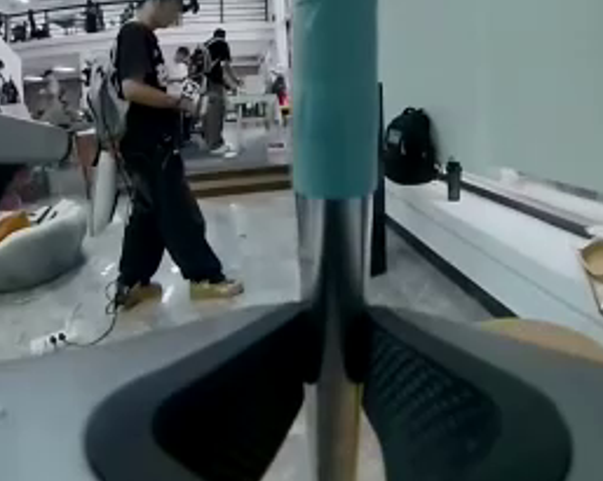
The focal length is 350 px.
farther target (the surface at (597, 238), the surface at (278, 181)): the surface at (278, 181)
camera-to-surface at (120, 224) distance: 117.1 inches
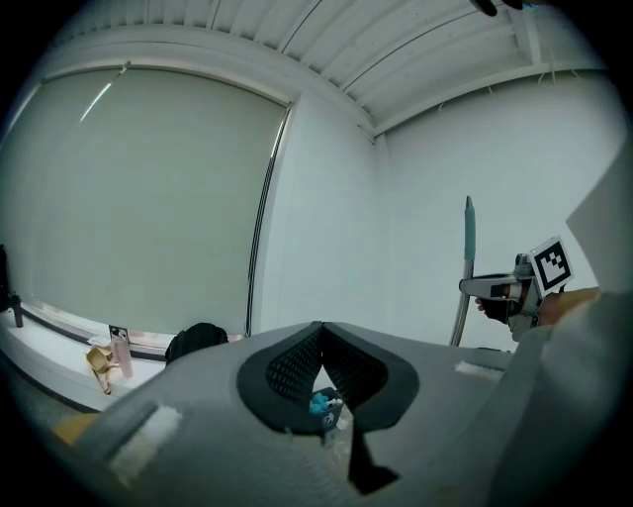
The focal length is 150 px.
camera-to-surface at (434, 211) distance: 39.5 inches
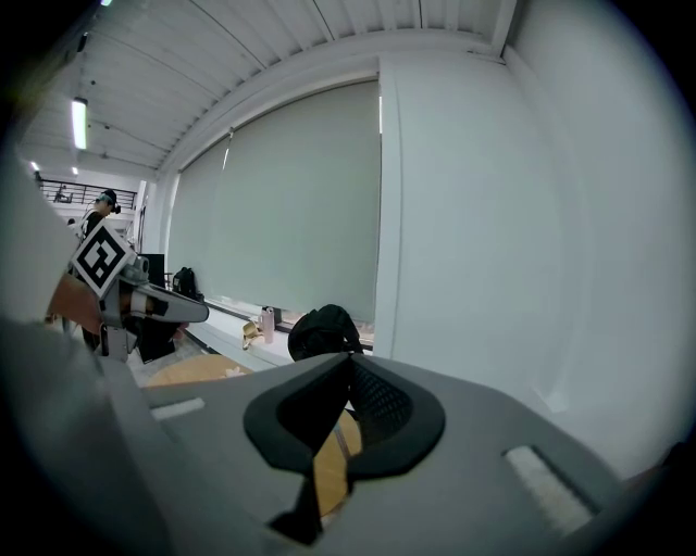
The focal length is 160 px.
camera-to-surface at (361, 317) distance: 39.9 inches
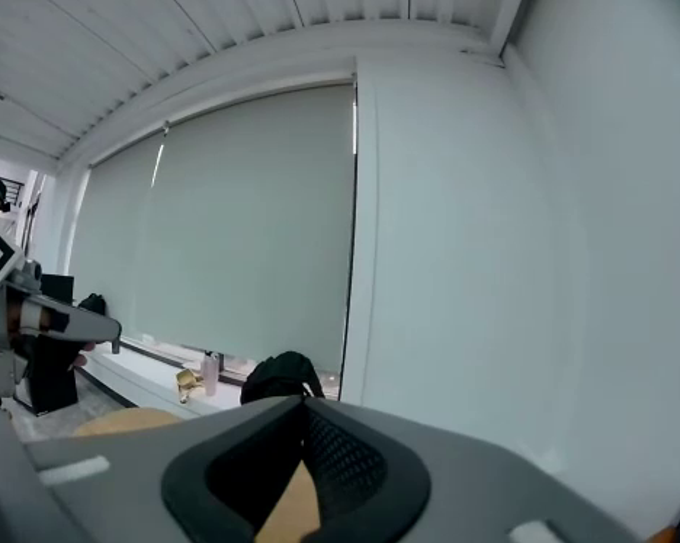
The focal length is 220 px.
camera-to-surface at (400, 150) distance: 39.8 inches
